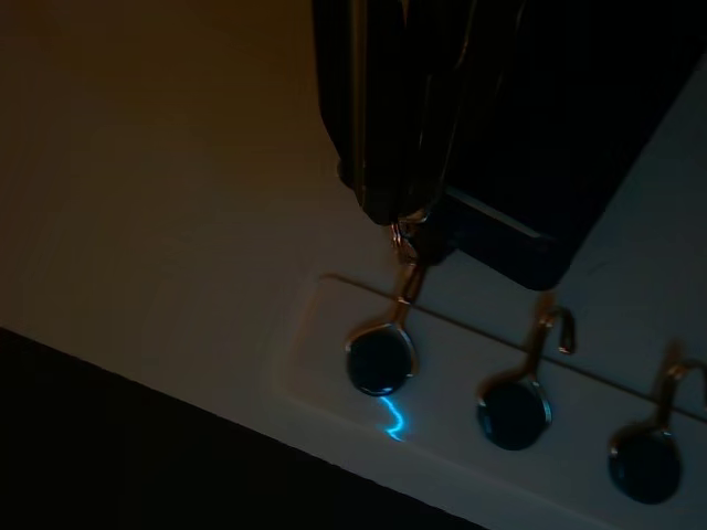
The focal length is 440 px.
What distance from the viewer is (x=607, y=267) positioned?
0.429 feet

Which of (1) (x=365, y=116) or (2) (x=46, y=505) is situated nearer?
(1) (x=365, y=116)

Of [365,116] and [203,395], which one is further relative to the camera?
[203,395]

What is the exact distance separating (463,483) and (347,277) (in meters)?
0.07

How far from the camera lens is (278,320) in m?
0.14

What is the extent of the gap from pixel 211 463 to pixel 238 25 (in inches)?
5.46

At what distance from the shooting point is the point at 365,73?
68 millimetres

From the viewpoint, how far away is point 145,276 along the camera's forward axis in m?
0.14

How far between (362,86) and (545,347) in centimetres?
10.0

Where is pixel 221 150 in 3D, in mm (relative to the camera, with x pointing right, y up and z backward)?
(-40, 37, -138)

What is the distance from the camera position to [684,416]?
132 mm

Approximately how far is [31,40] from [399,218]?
0.14 metres

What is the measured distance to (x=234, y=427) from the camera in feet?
0.47

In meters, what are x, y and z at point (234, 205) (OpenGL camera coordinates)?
(-0.036, 0.020, -0.139)

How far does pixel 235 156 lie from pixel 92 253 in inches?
2.21

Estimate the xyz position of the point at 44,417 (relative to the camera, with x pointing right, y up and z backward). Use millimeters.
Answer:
(-101, -49, -145)

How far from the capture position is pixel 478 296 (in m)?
0.13

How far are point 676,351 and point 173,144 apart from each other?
16.6 cm

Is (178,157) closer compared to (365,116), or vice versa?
(365,116)

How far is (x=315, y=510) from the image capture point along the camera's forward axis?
0.468 ft

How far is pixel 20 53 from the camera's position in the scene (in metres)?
0.14
